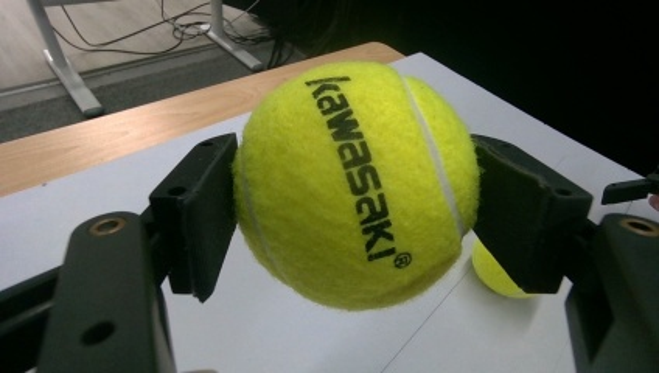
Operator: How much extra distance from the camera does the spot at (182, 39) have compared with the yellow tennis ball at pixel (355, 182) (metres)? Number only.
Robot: 1.904
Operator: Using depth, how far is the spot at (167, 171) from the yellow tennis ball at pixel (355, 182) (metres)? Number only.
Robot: 0.317
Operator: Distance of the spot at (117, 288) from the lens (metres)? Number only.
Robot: 0.055
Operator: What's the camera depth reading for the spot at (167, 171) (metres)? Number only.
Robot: 0.331
